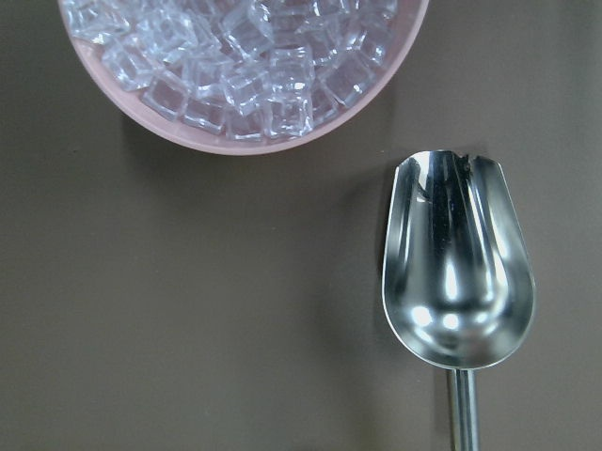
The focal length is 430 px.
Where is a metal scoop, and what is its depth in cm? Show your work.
Pixel: (458, 287)
Endpoints: (384, 300), (534, 300)
Apparent size = 534 - 384 = 150 px
Actual size: about 9.6 cm
Depth = focal length * actual size / apparent size = 430 * 9.6 / 150 = 27.5 cm
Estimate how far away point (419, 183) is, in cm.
30.4
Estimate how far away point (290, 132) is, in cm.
24.6
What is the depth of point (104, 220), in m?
0.342
